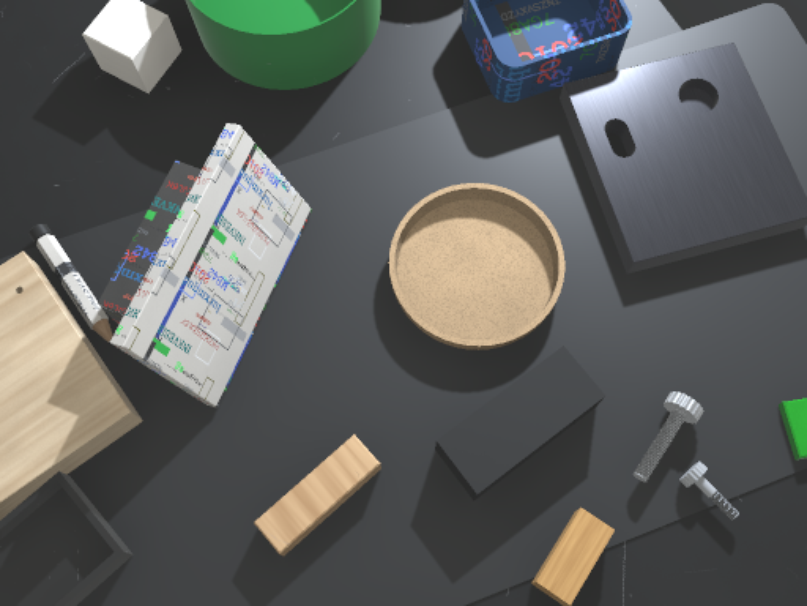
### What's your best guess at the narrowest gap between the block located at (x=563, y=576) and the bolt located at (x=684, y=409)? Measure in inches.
1.2

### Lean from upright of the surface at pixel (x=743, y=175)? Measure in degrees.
90

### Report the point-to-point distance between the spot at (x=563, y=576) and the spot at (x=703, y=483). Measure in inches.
3.5

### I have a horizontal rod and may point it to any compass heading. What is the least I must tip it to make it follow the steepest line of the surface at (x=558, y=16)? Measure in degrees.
0

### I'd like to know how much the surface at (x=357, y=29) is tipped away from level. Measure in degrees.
89

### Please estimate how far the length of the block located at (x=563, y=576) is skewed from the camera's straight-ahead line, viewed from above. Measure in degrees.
36

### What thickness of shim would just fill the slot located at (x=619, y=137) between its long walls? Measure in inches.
0.5

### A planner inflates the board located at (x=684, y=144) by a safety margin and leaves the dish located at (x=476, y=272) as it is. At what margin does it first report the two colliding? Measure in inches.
1.3

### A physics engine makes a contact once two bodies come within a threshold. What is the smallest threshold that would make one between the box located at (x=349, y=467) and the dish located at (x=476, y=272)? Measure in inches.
2.7

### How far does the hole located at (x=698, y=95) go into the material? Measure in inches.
0.4

